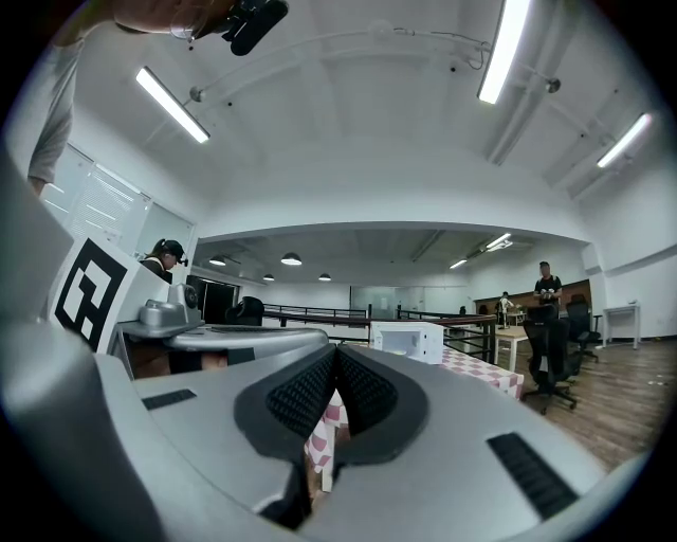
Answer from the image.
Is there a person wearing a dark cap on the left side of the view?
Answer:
Yes, there is.
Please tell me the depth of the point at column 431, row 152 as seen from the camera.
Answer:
around 2.02 metres
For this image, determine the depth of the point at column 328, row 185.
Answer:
around 2.20 metres
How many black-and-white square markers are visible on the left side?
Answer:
One.
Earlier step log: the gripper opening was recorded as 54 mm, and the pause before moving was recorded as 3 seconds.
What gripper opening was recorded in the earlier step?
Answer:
The recorded gripper opening was 54 mm.
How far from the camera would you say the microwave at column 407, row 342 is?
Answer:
around 1.13 metres
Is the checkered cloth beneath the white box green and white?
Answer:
No, it is pink and white.
